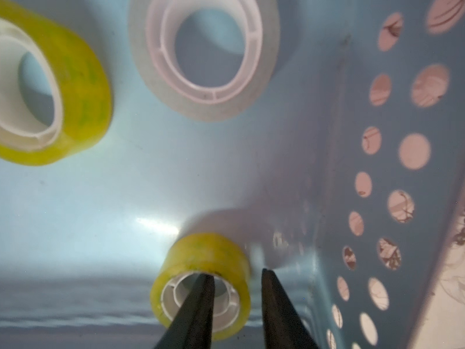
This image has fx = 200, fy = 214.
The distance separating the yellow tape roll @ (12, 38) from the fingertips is 12.0 centimetres.
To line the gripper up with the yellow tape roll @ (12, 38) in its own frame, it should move 7.2 centimetres left and 9.5 centimetres up.
